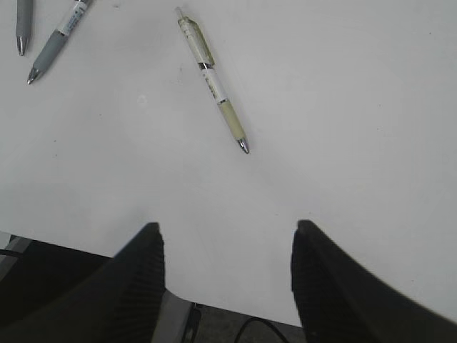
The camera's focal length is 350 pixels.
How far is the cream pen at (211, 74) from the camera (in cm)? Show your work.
True size ~ 14.0 cm
Edges: (183, 15), (248, 151)
Size in pixels = sqrt((248 - 183)**2 + (151 - 15)**2) = 151 px
Depth = focal length * true size / size in pixels = 350 * 14.0 / 151 = 32.5 cm
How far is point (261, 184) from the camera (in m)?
0.343
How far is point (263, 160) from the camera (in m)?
0.341
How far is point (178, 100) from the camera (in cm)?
33.7
